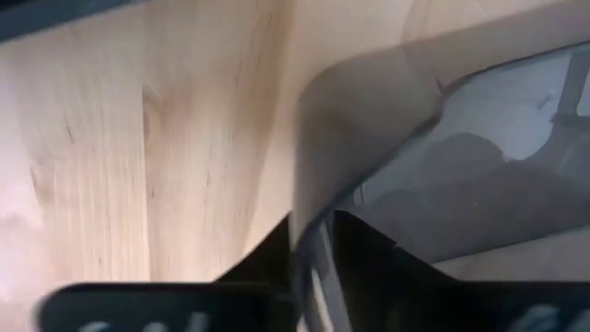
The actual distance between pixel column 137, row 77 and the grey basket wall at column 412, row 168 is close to 118 mm.
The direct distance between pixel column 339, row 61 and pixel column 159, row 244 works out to 121 mm.
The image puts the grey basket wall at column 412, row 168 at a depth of 133 mm.
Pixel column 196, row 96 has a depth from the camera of 114 mm.
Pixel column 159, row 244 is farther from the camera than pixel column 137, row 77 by 40 mm.
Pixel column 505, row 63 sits 115 mm from the camera.
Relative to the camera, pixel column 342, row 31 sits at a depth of 106 mm.
